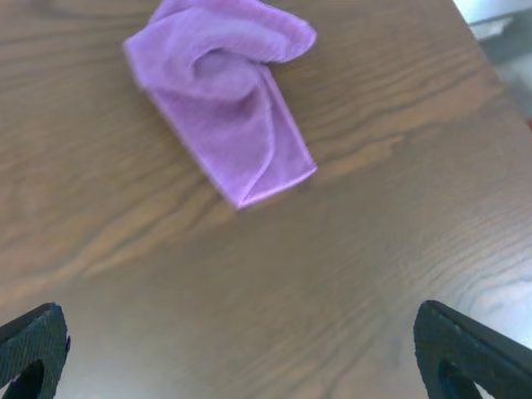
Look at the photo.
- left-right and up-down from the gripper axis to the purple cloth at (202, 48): 0.030 m to the left, 0.060 m up
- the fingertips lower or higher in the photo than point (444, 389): higher
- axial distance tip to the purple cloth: 0.263 m
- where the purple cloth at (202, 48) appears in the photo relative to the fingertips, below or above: above
